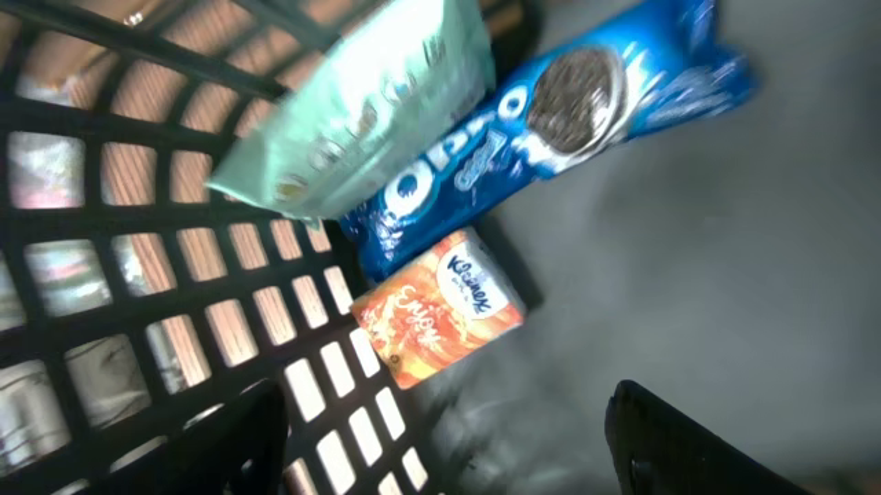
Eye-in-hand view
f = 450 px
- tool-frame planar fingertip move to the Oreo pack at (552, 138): Right 5 centimetres / up 3 centimetres.
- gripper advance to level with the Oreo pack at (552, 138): 12 centimetres.
